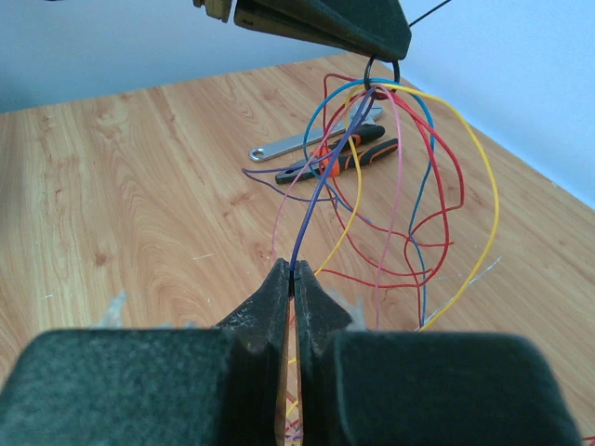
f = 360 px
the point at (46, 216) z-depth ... 41 cm
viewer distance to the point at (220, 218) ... 43 cm
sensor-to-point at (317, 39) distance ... 17 cm
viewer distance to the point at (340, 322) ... 8 cm
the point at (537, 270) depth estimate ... 41 cm
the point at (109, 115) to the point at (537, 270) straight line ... 62 cm
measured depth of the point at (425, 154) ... 54 cm
